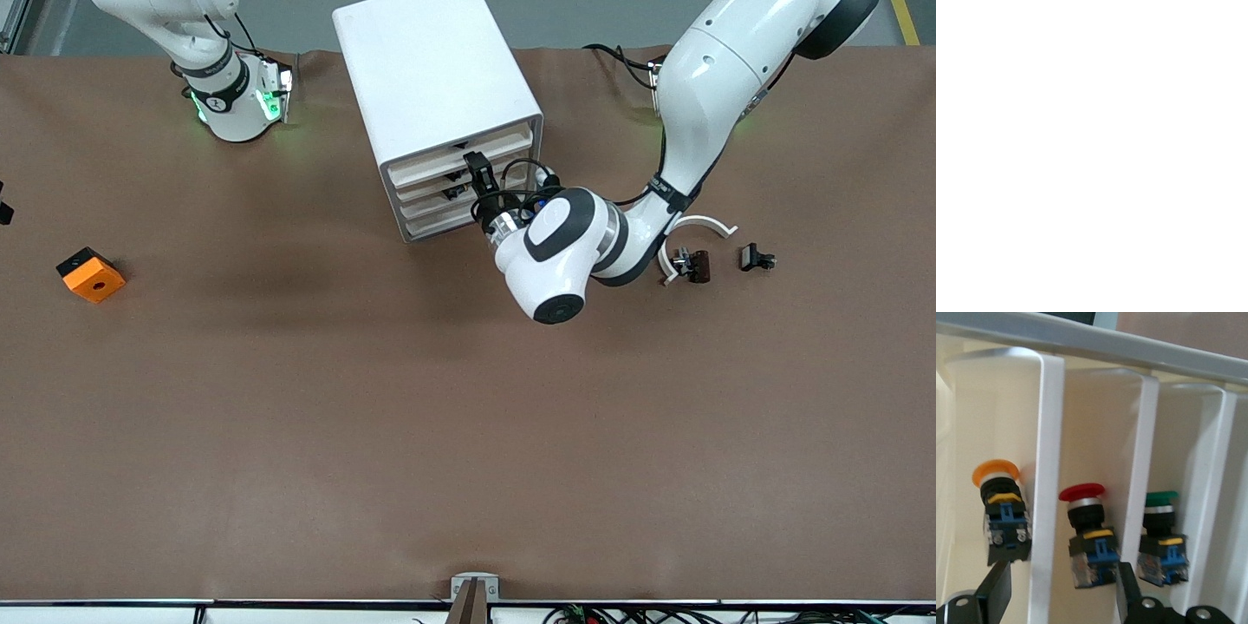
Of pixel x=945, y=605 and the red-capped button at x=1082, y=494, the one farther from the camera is the red-capped button at x=1082, y=494.
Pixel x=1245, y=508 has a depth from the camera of 268 millimeters.
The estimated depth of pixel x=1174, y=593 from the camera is 251 millimeters.
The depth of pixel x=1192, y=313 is 378 millimeters.
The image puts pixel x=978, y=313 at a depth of 127 millimeters.
